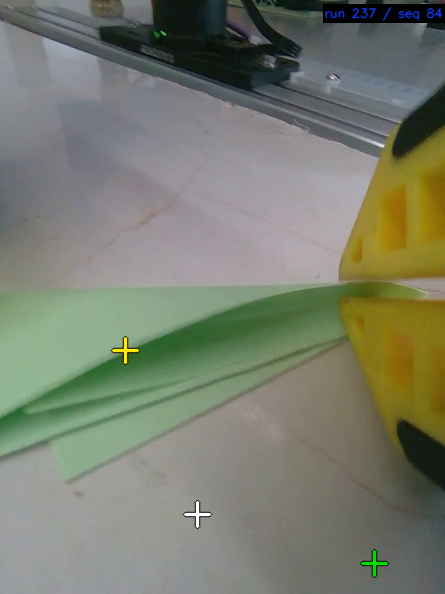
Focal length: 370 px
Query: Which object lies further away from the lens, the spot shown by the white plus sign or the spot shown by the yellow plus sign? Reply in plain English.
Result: I'd go with the spot shown by the yellow plus sign.
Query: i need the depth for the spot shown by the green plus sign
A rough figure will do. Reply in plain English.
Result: The depth is 6 centimetres.
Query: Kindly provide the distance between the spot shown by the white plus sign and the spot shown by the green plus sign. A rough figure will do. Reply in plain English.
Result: Somewhere around 3 centimetres.
